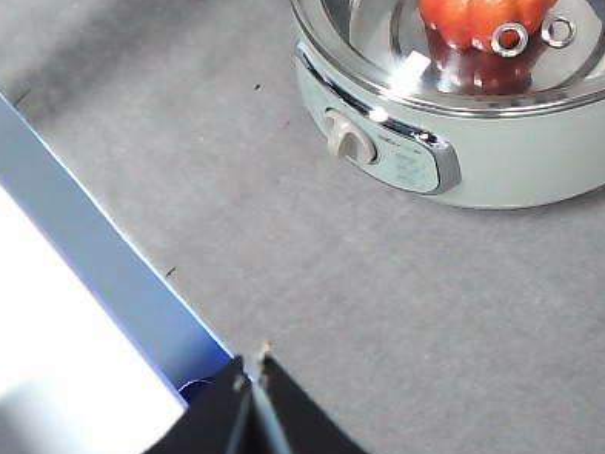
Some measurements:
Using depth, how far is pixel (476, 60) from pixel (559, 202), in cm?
10.3

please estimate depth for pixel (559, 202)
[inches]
17.8

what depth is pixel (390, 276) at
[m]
0.457

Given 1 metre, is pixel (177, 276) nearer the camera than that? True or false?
True

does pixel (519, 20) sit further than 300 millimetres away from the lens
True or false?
True

